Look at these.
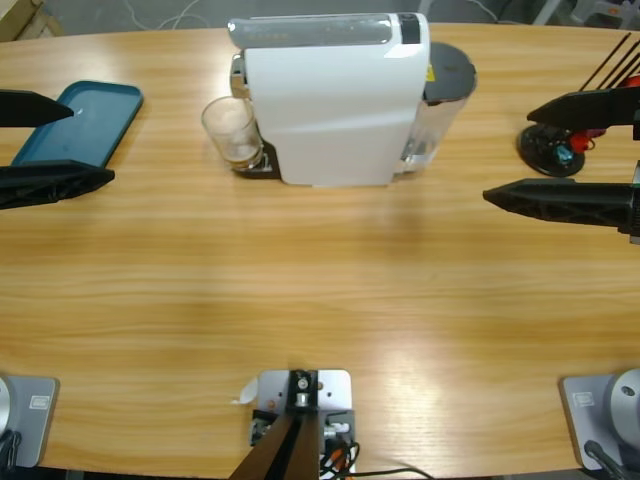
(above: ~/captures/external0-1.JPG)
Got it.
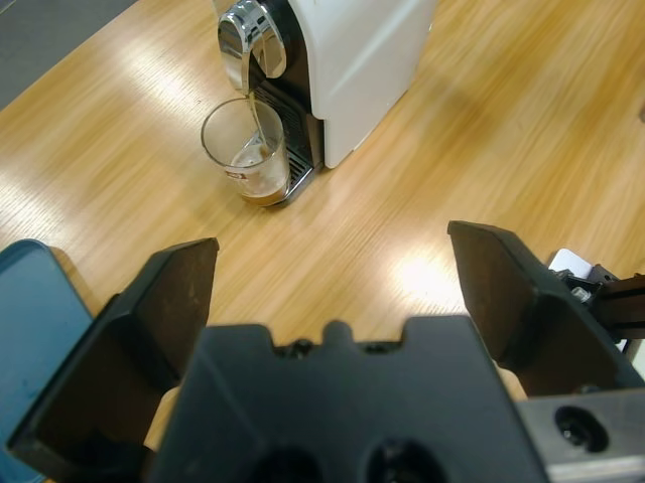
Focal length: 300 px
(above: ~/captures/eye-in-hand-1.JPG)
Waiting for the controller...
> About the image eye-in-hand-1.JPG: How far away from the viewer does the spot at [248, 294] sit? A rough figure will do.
0.34 meters
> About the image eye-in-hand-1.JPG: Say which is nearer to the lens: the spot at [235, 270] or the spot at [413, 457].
the spot at [413, 457]
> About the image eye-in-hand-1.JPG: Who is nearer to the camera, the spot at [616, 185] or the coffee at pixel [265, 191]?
the coffee at pixel [265, 191]
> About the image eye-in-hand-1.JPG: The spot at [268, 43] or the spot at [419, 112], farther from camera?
the spot at [419, 112]
